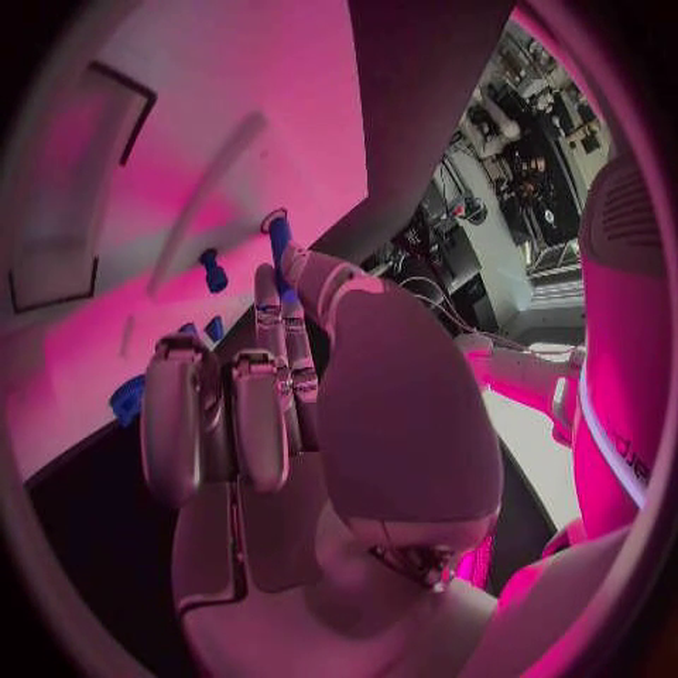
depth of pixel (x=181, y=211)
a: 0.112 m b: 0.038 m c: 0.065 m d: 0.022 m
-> c
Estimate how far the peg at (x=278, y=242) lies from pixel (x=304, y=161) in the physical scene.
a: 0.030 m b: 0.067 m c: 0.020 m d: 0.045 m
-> d
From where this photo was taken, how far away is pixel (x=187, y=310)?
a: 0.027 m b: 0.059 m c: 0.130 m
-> c
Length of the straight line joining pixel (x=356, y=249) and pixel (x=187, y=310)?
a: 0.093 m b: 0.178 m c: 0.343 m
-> c
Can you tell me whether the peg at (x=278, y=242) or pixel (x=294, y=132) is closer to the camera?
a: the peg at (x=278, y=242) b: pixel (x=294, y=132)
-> b
